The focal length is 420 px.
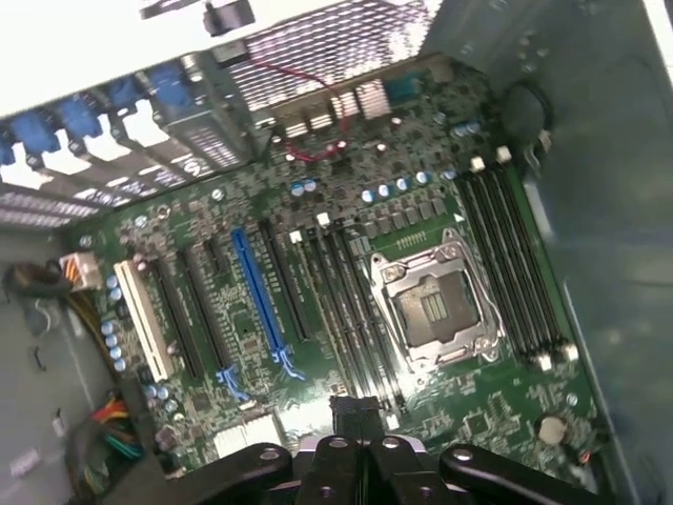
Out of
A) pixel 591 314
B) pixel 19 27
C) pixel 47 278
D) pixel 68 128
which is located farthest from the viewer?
pixel 591 314

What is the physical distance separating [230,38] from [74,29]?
0.183 feet

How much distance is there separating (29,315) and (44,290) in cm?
1.9

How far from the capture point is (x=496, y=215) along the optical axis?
11.97 inches

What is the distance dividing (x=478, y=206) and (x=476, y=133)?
0.179ft

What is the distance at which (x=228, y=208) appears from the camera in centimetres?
30.1

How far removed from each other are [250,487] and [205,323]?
0.221 metres

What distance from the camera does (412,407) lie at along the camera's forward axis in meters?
0.305

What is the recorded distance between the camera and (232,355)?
11.86 inches

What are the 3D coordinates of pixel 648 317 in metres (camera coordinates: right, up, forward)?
(0.173, -0.033, 0.227)

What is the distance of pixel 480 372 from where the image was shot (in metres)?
0.306

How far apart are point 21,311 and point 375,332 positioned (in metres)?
0.222

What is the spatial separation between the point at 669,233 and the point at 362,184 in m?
0.181

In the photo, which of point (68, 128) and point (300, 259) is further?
point (300, 259)

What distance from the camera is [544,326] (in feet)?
1.001

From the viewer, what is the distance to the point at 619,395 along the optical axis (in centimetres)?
27.8

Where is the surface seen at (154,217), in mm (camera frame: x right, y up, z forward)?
(-132, 29, 300)

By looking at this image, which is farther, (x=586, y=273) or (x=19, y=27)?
(x=586, y=273)

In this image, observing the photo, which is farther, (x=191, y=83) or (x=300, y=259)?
(x=300, y=259)

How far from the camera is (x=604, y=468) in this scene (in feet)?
1.057

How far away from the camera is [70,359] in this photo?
267mm

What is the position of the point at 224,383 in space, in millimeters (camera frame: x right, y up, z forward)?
(-81, -92, 300)

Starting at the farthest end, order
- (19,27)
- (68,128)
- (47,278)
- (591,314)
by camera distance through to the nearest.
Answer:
(591,314), (47,278), (68,128), (19,27)
